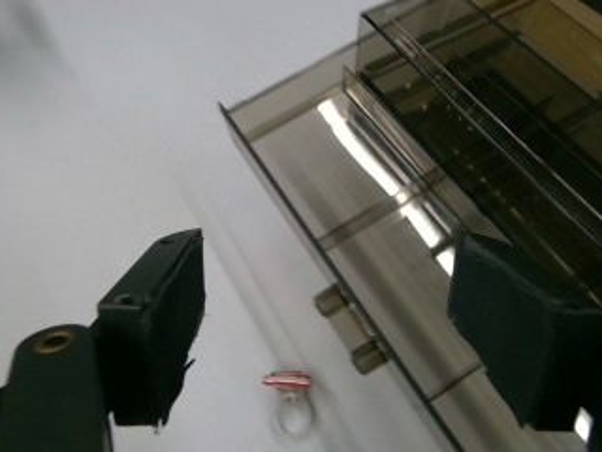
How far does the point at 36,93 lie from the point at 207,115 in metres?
0.15

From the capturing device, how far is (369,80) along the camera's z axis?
0.22 meters

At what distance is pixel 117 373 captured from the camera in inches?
2.70

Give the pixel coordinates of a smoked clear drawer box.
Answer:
(491,177)

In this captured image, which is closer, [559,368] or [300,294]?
[559,368]

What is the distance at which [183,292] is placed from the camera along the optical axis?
0.08 metres

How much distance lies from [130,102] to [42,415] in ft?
1.01

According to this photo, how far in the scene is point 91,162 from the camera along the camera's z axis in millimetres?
292

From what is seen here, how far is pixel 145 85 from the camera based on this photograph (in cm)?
32.2

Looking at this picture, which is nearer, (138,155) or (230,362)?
(230,362)

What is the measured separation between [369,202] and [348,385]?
0.370ft

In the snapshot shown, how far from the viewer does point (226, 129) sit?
29.9 cm

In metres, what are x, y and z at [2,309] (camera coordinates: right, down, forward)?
(-0.185, 0.052, 0.246)

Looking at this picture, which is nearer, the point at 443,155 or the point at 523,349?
the point at 523,349

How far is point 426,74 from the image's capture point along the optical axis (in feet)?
0.58

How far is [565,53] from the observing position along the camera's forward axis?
0.818 ft

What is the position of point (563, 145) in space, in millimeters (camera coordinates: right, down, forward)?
(171, -52, 270)

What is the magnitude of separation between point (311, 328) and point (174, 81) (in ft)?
0.73

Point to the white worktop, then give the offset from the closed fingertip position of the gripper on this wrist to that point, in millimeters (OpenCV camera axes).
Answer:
[31, 170], offset (-202, -47, 178)
